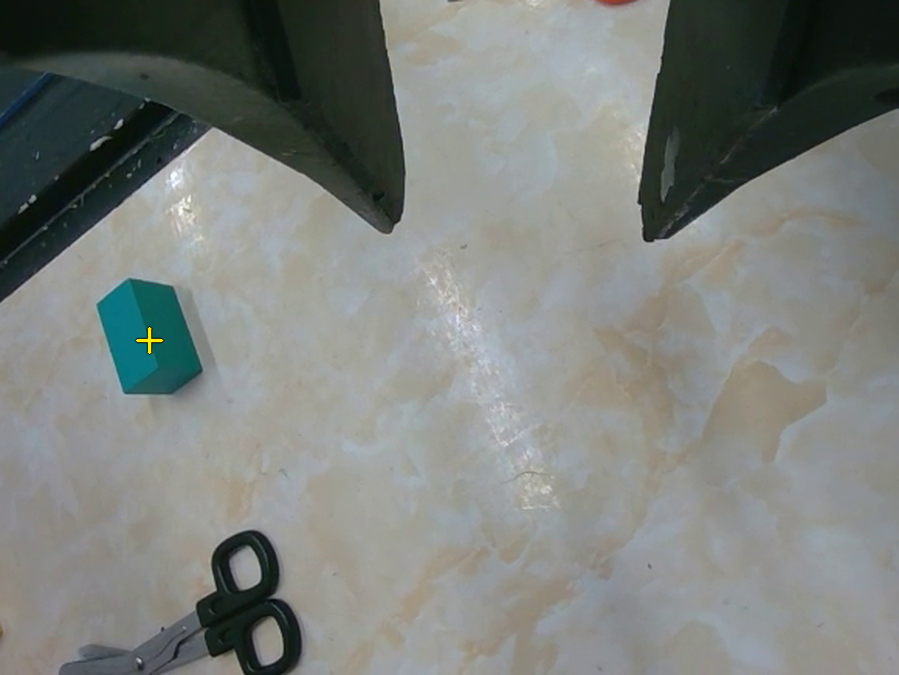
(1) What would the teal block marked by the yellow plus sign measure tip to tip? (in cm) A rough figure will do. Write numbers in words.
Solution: Six centimetres
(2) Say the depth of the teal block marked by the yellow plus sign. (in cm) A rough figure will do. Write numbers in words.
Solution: Thirty-one centimetres
